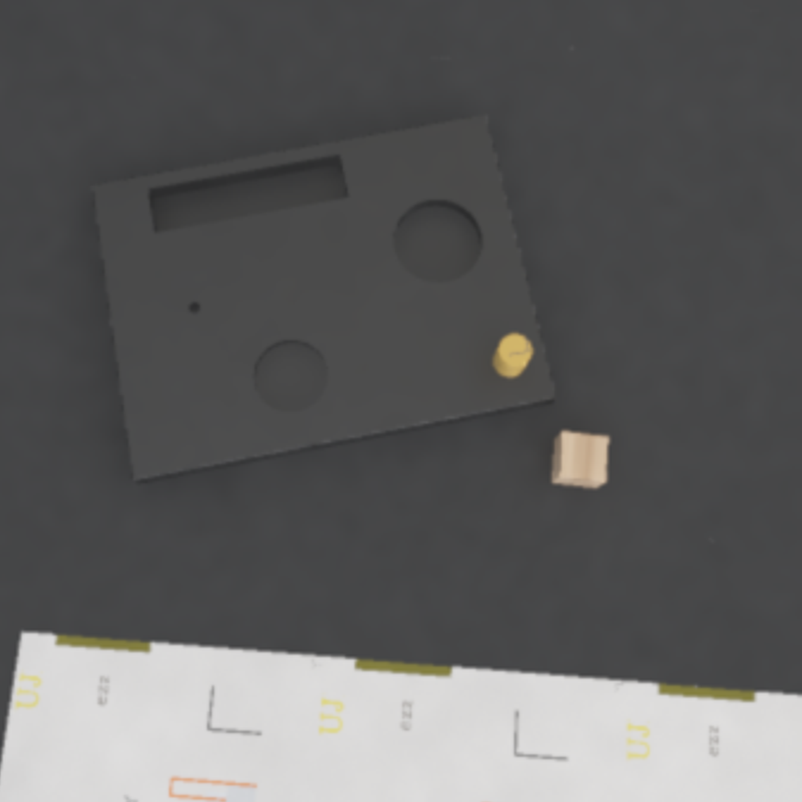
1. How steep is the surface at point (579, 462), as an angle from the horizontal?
0 deg.
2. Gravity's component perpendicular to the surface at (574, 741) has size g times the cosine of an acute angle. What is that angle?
0 deg.
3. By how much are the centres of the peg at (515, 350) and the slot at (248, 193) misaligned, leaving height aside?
12 centimeters.
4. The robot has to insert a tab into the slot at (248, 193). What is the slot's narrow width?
2 centimeters.
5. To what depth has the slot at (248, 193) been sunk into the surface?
1 centimeter.
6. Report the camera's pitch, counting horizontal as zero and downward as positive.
78 deg.
